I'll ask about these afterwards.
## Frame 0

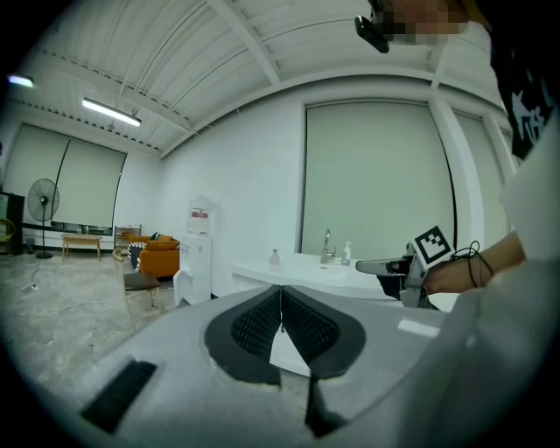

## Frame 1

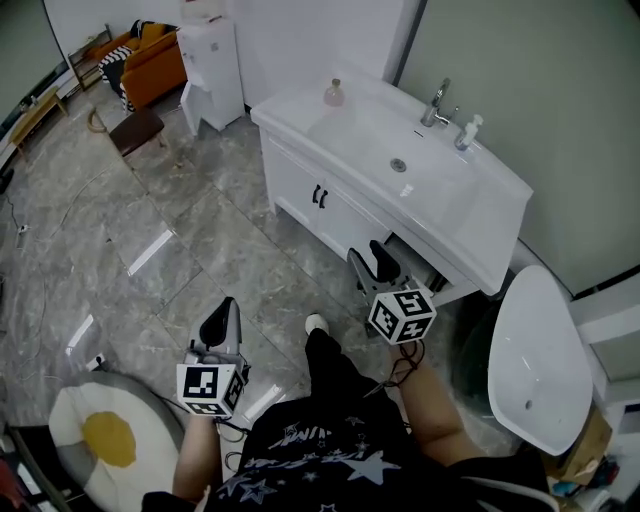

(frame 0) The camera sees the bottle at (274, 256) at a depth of 89 centimetres.
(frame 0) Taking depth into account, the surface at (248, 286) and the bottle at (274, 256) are 28 centimetres apart.
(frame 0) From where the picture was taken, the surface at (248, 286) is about 68 centimetres away.
